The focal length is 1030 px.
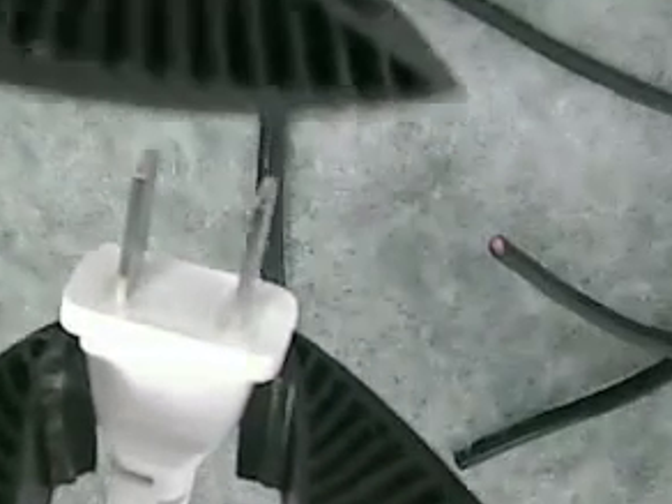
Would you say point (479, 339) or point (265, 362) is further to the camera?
point (479, 339)

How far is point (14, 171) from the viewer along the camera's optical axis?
200mm

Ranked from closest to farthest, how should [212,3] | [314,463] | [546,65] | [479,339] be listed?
1. [212,3]
2. [314,463]
3. [546,65]
4. [479,339]

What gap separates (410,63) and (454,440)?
0.165 metres

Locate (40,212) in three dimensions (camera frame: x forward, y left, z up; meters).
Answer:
(0.205, 0.060, 0.008)

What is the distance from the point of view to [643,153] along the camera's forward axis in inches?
8.18

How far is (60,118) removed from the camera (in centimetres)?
19.5

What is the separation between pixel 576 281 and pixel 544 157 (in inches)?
1.19

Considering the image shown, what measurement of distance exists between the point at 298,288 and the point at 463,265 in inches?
1.36

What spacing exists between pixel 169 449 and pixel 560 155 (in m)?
0.112

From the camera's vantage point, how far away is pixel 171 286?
116 millimetres

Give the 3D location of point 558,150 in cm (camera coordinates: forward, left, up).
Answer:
(20.6, -4.3, 2.0)

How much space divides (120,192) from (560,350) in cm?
10.0

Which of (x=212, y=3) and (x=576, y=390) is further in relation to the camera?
(x=576, y=390)

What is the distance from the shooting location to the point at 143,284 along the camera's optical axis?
11.6 cm

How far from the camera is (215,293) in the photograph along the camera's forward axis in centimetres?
11.7

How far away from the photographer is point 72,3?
0.068 metres

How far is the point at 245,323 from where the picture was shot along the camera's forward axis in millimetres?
114

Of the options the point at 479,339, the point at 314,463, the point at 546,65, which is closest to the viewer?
the point at 314,463

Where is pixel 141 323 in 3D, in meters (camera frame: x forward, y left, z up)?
(0.111, 0.021, -0.008)

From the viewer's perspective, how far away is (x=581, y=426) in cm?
24.1

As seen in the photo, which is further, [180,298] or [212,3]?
[180,298]

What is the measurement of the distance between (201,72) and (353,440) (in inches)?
1.86
